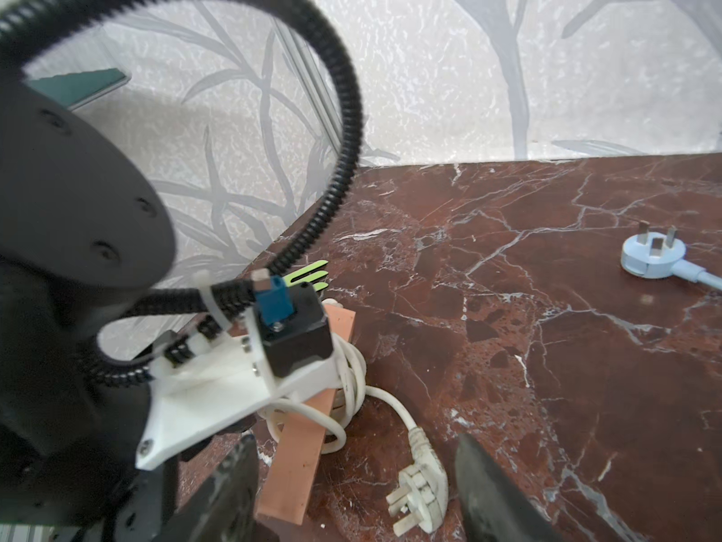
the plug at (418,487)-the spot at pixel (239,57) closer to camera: The plug at (418,487).
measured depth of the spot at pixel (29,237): 6.1 cm.
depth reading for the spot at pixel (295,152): 66.3 cm.
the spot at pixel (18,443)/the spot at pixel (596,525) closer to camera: The spot at pixel (18,443).
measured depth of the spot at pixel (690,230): 26.5 cm.
